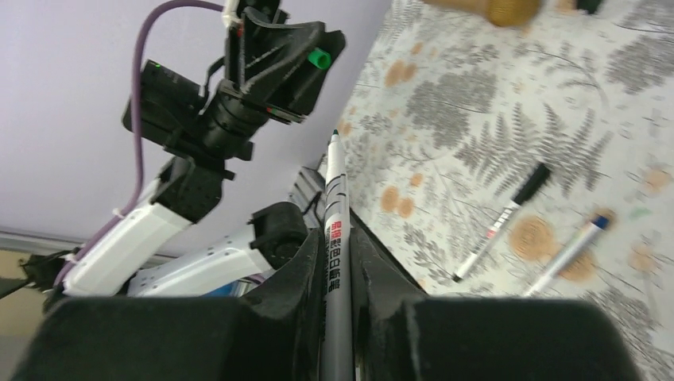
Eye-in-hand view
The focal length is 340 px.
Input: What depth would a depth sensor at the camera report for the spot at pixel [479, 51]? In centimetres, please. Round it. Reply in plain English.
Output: It's 41 cm away.
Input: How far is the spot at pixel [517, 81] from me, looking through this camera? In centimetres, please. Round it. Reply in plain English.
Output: 36 cm from the camera.
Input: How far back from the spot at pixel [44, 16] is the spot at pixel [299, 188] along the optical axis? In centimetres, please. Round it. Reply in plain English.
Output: Depth difference is 25 cm.
